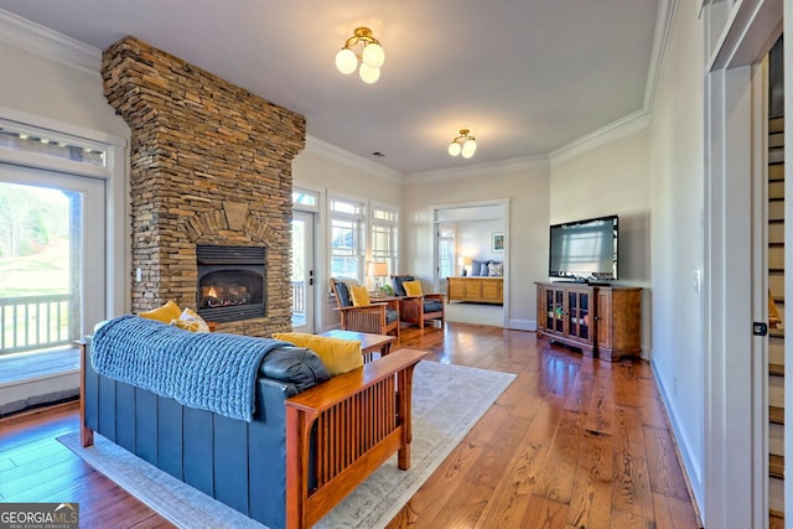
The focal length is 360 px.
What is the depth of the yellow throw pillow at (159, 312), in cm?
231.7
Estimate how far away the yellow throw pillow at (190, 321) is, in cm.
226.6
